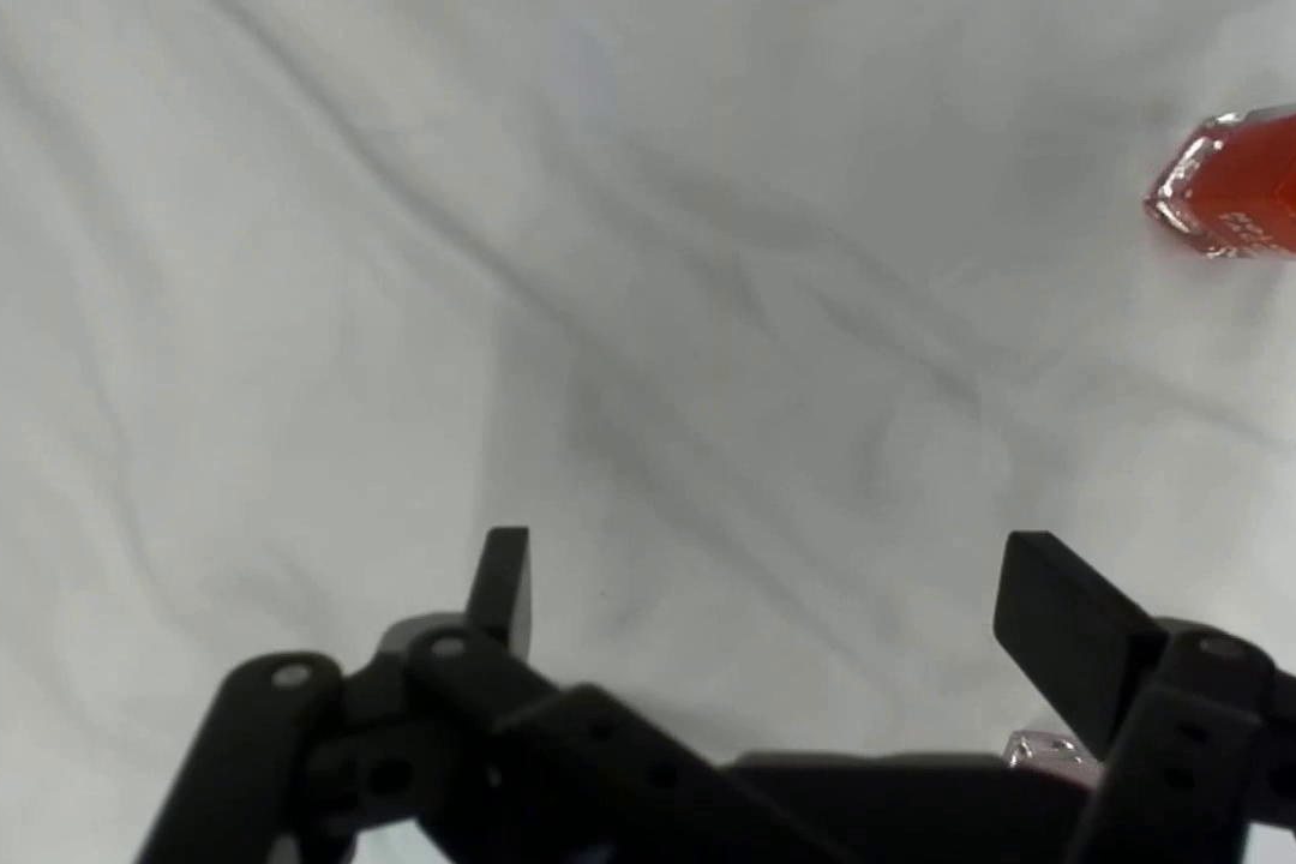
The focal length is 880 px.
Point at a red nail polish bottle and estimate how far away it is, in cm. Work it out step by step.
Position in the image: (1255, 196)
Edges: (1255, 112), (1255, 257)
Apparent size = 257 - 112 = 145 px
Actual size ≈ 3.6 cm
Distance from the camera = focal length × actual size / apparent size = 880 × 3.6 / 145 = 21.8 cm
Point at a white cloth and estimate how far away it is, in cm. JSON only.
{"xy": [339, 280], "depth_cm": 22.4}
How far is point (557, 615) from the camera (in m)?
0.248
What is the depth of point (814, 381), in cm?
23.7
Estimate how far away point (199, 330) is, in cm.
22.5
